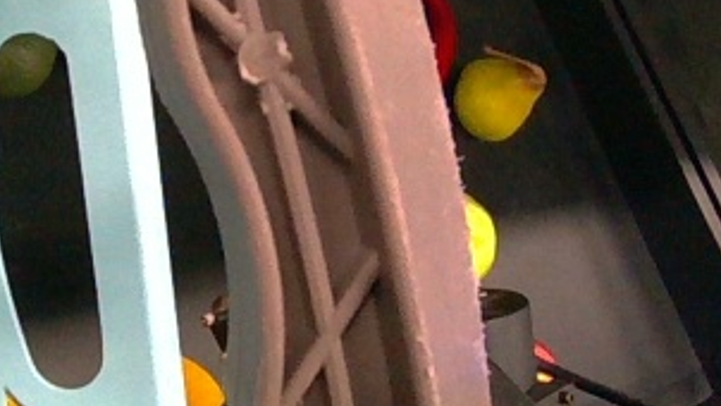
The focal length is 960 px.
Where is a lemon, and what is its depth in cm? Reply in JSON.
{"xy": [500, 91], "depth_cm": 79.6}
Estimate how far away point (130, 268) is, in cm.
26.9
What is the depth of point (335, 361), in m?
0.075
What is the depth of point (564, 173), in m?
0.883
